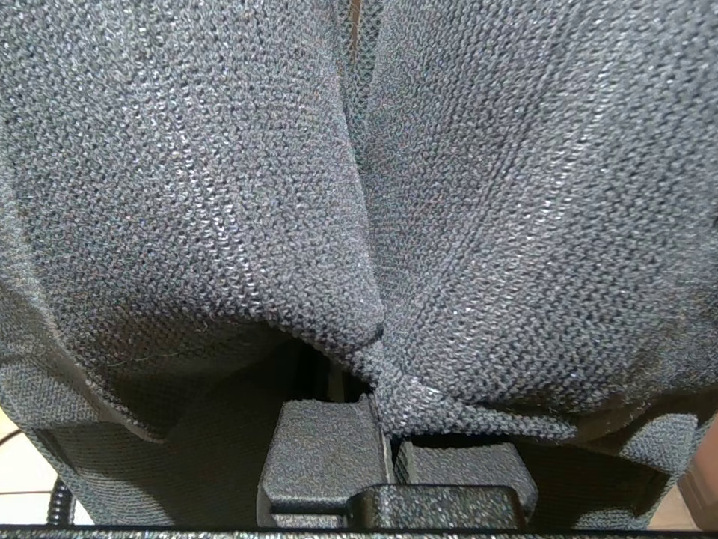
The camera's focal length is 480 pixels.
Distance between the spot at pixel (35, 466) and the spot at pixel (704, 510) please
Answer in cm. 94.2
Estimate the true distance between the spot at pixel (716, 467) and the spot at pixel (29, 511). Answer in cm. 80.3
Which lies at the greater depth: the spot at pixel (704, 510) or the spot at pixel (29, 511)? spot at pixel (704, 510)
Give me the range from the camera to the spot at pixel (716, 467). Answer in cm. 65.5
